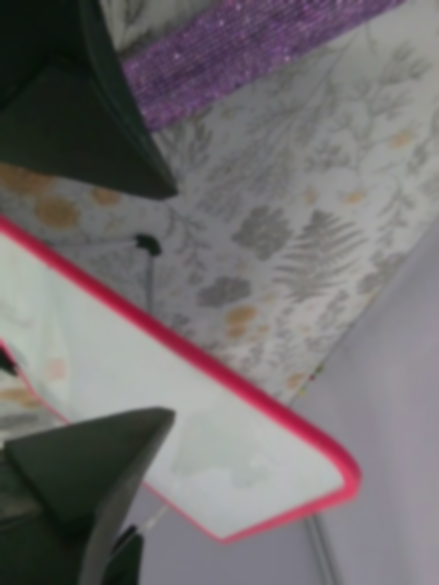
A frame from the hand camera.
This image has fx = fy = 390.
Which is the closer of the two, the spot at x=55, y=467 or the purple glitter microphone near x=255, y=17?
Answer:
spot at x=55, y=467
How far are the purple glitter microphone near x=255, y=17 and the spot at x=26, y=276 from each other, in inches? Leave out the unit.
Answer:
6.5
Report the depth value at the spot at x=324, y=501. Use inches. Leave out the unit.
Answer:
6.8
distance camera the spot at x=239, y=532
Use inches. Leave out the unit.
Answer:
12.3
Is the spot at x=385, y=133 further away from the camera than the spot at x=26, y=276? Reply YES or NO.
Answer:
YES
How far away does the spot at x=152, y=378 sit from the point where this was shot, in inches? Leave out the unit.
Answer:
7.5
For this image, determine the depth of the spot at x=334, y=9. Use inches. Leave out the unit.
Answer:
7.2
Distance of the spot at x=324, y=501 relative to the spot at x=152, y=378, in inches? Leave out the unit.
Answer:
3.8
